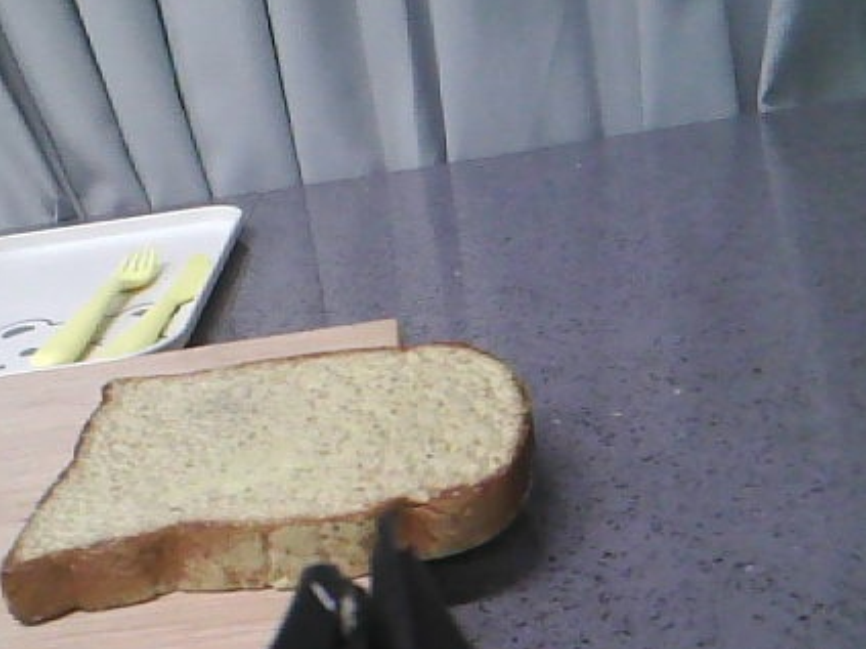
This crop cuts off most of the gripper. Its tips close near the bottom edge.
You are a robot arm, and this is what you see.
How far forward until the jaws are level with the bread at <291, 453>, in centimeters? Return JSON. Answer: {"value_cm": 16.2}
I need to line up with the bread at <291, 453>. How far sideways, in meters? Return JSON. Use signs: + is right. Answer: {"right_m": -0.020}
